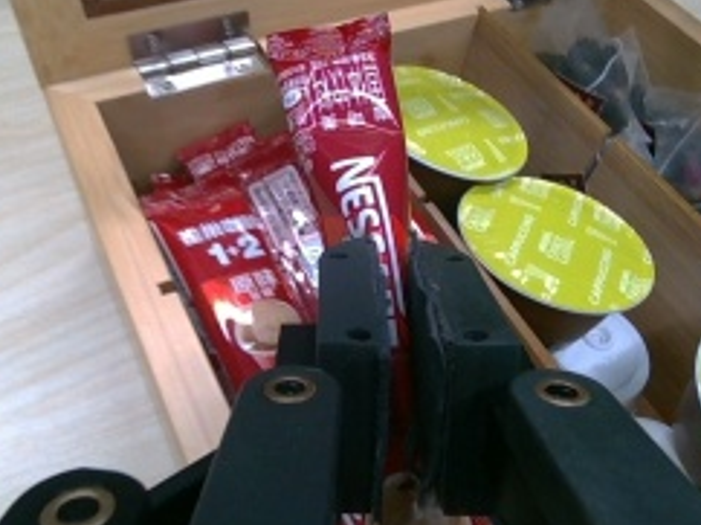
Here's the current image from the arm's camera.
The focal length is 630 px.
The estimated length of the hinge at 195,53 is 1.5 inches.
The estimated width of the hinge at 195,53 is 0.8 inches.
